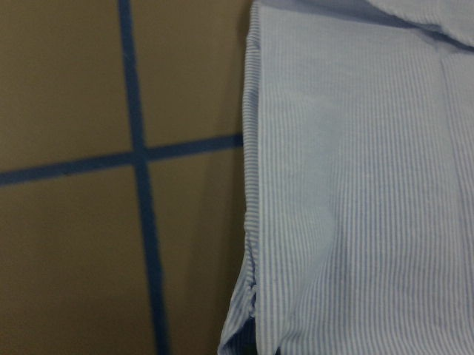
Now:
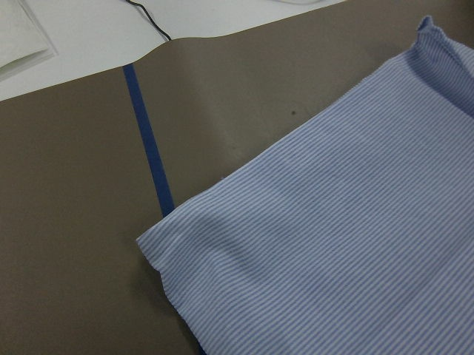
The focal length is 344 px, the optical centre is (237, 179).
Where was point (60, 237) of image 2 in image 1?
out of view
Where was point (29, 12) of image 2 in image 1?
out of view
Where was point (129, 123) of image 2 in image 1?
out of view
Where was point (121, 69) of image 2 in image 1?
out of view
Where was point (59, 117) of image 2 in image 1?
out of view
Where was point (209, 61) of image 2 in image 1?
out of view
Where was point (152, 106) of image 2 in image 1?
out of view
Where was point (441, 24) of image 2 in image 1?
out of view
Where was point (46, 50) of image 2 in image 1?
out of view
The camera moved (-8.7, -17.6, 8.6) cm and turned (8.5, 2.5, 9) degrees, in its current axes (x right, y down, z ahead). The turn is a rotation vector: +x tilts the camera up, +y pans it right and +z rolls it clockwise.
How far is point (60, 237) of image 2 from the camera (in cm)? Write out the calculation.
In image 1: out of view, so can't triangulate
Depth by eye ≈ 24.5 cm
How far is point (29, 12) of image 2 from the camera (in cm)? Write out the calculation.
In image 1: out of view, so can't triangulate
Depth by eye ≈ 55.4 cm
